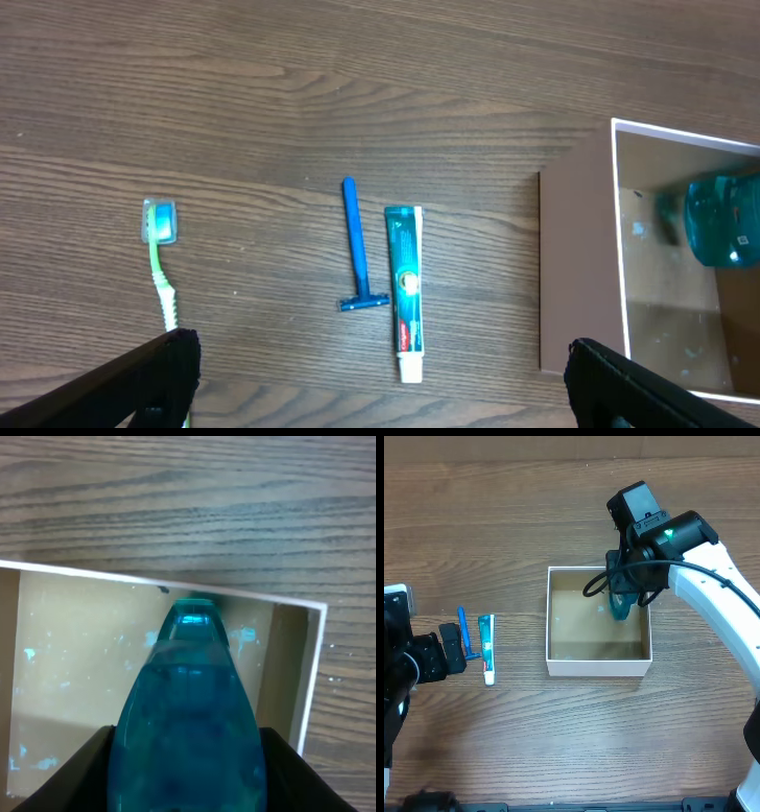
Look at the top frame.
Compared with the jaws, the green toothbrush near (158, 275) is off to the left.
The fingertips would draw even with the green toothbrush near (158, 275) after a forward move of 0.175 meters.
